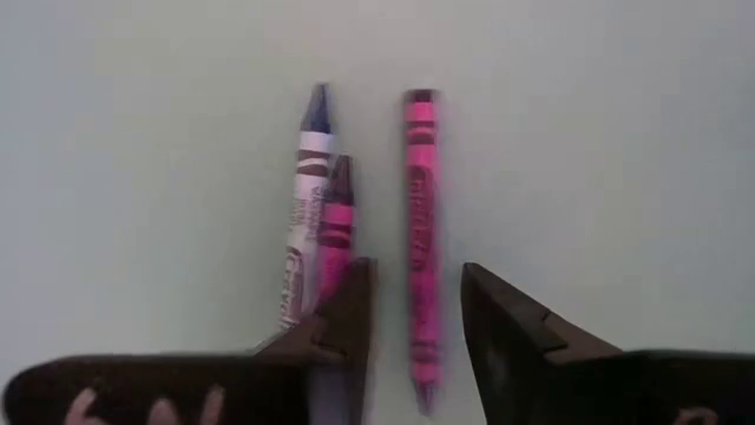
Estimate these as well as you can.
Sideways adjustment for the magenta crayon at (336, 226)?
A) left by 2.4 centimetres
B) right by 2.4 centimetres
A) left by 2.4 centimetres
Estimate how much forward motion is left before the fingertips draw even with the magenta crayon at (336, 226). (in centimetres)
0.6 centimetres
